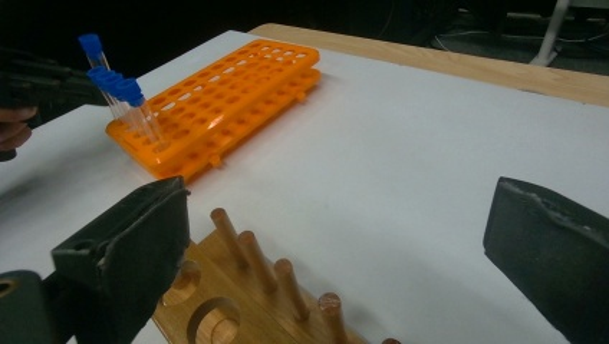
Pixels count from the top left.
Looking at this photo, would you say point 481,225 is nearer to the camera than point 522,29? Answer yes or no. Answer: yes
How far away from the viewer does point 440,39 sit? Answer: Depth: 181.2 cm.
what depth is point 267,298 at Answer: Roughly 20.4 cm from the viewpoint.
From the camera's viewpoint, is point 543,91 closer in than point 150,268? Answer yes or no. Answer: no
what depth is point 180,164 at Answer: Around 31.3 cm.
how far is point 543,91 from point 150,268 in real life Answer: The distance is about 44.2 cm.
